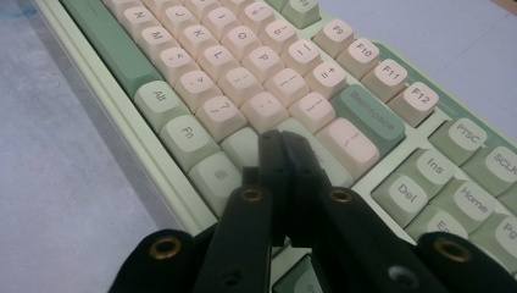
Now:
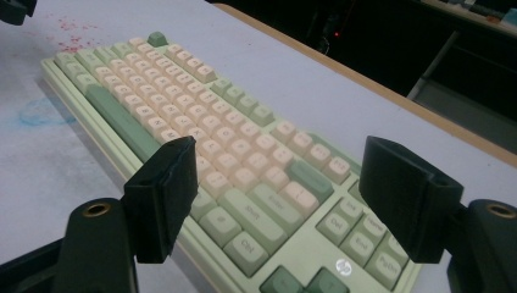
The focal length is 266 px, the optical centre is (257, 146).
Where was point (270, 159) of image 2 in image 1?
[308, 80]
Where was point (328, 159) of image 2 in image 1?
[403, 85]
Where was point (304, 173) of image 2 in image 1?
[361, 107]
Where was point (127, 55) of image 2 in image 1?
out of view
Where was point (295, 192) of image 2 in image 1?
[344, 135]
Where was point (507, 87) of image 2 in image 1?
out of view
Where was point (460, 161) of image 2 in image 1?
out of view
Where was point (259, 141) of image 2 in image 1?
[293, 50]
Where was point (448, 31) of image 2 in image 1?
out of view
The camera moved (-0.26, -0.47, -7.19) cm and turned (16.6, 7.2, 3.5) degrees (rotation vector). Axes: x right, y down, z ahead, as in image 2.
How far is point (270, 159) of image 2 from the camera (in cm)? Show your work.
Same point in image 1: (308, 80)
Lens distortion: small
Corrected for the turn = (308, 80) rotated by (-16.6, -7.2, -3.5) degrees = (271, 157)
Parallax in y = 157 - 159 = -2 px, too small to triangulate
Depth by eye: about 21.4 cm
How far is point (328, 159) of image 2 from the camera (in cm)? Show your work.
Same point in image 1: (403, 85)
Lens distortion: small
Corrected for the turn = (403, 85) rotated by (-16.6, -7.2, -3.5) degrees = (358, 157)
Parallax in x = 358 - 328 = 30 px
Pixels from centre = 358 - 257 = 101 px
Depth = (focal length * move right - pixels from centre * move ahead) / parallax = (266 * (-0.26) - 101 * (-7.19)) / 30 = (-69.16 - (-726.19)) / 30 = 657.03 / 30 = 21.9 cm
